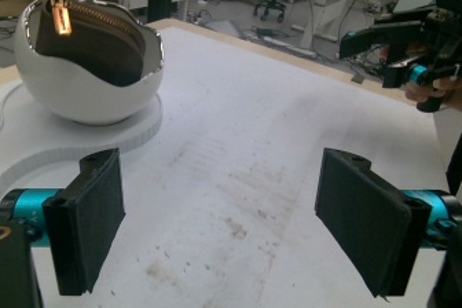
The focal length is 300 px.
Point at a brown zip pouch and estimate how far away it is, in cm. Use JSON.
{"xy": [103, 46], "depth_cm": 22.7}
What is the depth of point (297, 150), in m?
0.341
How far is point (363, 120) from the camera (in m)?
0.424
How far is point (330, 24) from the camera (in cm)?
276.8
